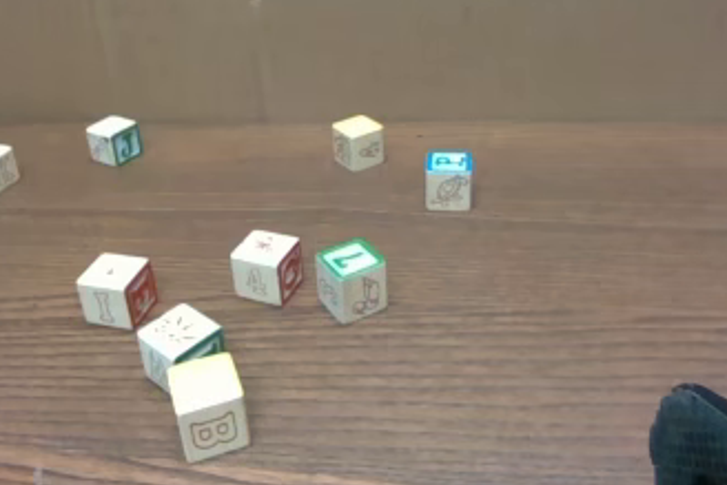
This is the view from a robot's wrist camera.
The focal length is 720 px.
<question>Measure the pale yellow cube at 207,388 for me, longest side.
[A] 0.9 inches
[B] 0.5 inches
[C] 1.6 inches</question>
<answer>C</answer>
<question>gripper aperture needed for the pale yellow cube at 207,388?
[A] 1.6 inches
[B] 1.1 inches</question>
<answer>B</answer>
<question>Please report the distance between the lens and the pale yellow cube at 207,388.
[A] 30.4 inches
[B] 19.3 inches
[C] 12.3 inches
[D] 47.6 inches</question>
<answer>C</answer>
